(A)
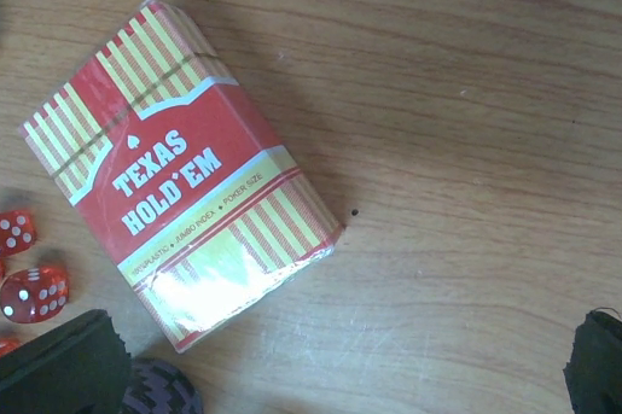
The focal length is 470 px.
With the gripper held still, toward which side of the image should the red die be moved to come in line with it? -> right
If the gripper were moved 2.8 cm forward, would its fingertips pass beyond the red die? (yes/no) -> no
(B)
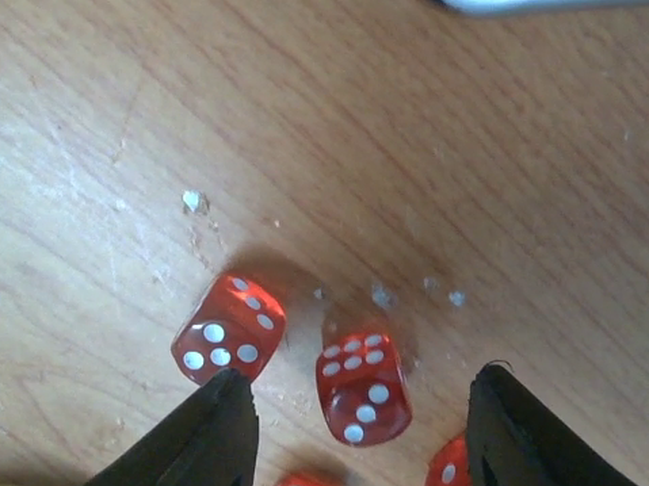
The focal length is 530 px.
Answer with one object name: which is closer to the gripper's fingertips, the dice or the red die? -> the red die
